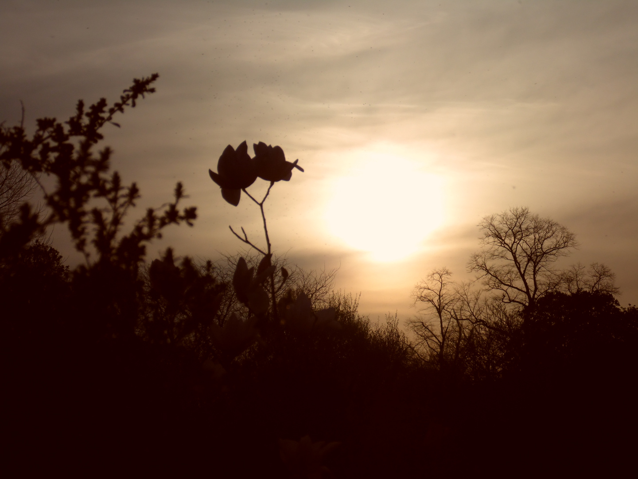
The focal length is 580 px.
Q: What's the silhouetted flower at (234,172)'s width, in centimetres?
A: Around 7.5 centimetres, I'd say.
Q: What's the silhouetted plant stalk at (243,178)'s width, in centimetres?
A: Around 13.0 centimetres, I'd say.
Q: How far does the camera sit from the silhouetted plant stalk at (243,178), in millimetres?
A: The silhouetted plant stalk at (243,178) sits about 894 millimetres away.
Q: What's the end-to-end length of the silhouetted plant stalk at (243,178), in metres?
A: My estimate is 0.287 metres.
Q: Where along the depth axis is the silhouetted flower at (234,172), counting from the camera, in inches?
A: Roughly 35.0 inches from the viewpoint.
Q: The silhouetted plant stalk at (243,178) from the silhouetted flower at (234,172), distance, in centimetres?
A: Somewhere around 1.7 centimetres.
